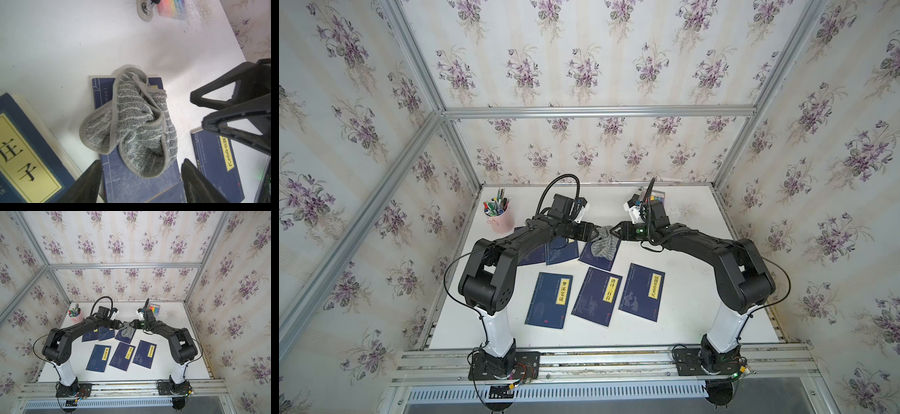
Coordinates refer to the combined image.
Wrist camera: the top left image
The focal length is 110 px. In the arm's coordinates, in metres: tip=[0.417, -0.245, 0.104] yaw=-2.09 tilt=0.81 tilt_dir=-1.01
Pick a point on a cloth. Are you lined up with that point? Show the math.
Cloth: at (135, 123)
Where the gripper would land if it went straight down: (119, 150)
Offset right in the image ≈ 0.010 m
Offset up in the image ≈ 0.033 m
Image right, in the arm's axes = (cos(yaw), sin(yaw)) = (cos(-2.09), sin(-2.09)) = (-0.496, -0.868)
Image up, in the arm's axes = (-sin(yaw), cos(yaw)) = (0.868, -0.496)
Move = offset right × image right + offset up × image up = 0.010 × (-0.496, -0.868) + 0.033 × (0.868, -0.496) = (0.024, -0.025) m
Goal = tip + move = (0.417, -0.245) + (0.024, -0.025) = (0.441, -0.270) m
Distance to move = √(0.024² + (-0.025)²) = 0.035 m
Lined up (within 0.02 m)? 0.035 ≥ 0.02, so no
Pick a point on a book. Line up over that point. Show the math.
Book: at (131, 181)
Where the gripper would land if it went straight down: (119, 150)
Offset right in the image ≈ 0.024 m
Offset up in the image ≈ -0.046 m
Image right, in the arm's axes = (cos(yaw), sin(yaw)) = (cos(-2.09), sin(-2.09)) = (-0.496, -0.868)
Image up, in the arm's axes = (-sin(yaw), cos(yaw)) = (0.868, -0.496)
Move = offset right × image right + offset up × image up = 0.024 × (-0.496, -0.868) + (-0.046) × (0.868, -0.496) = (-0.052, 0.002) m
Goal = tip + move = (0.417, -0.245) + (-0.052, 0.002) = (0.365, -0.243) m
Distance to move = √((-0.052)² + 0.002²) = 0.052 m
Already lined up (within 0.02 m)? 0.052 ≥ 0.02, so no
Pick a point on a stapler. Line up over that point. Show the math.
Stapler: at (144, 8)
Where the gripper would land if it went straight down: (119, 150)
Offset right in the image ≈ 0.045 m
Offset up in the image ≈ 0.260 m
Image right, in the arm's axes = (cos(yaw), sin(yaw)) = (cos(-2.09), sin(-2.09)) = (-0.496, -0.868)
Image up, in the arm's axes = (-sin(yaw), cos(yaw)) = (0.868, -0.496)
Move = offset right × image right + offset up × image up = 0.045 × (-0.496, -0.868) + 0.260 × (0.868, -0.496) = (0.203, -0.168) m
Goal = tip + move = (0.417, -0.245) + (0.203, -0.168) = (0.620, -0.413) m
Distance to move = √(0.203² + (-0.168)²) = 0.264 m
Already lined up (within 0.02 m)? 0.264 ≥ 0.02, so no
